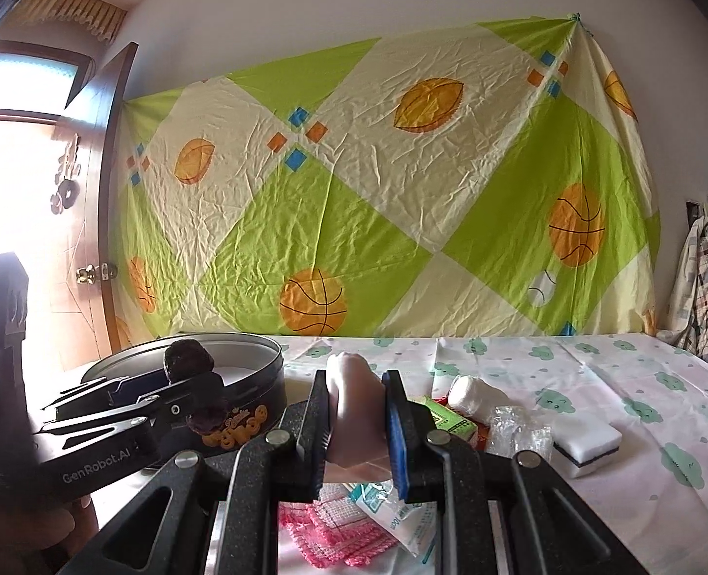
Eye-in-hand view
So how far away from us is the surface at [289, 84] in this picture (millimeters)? about 549 millimetres
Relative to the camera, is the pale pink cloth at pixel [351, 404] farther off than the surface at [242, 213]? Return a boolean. false
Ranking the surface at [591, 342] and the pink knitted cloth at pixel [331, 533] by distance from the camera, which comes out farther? the surface at [591, 342]
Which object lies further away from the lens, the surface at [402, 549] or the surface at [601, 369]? the surface at [601, 369]
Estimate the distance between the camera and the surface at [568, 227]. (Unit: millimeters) about 457 millimetres
